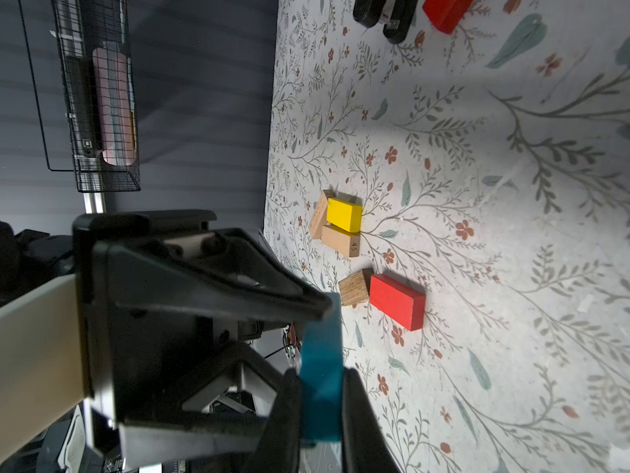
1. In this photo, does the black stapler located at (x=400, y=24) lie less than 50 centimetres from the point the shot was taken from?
yes
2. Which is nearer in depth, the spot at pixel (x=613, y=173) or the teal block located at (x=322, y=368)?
the teal block located at (x=322, y=368)
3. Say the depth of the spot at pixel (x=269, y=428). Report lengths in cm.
6.9 centimetres
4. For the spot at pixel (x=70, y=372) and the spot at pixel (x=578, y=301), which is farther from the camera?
the spot at pixel (x=578, y=301)
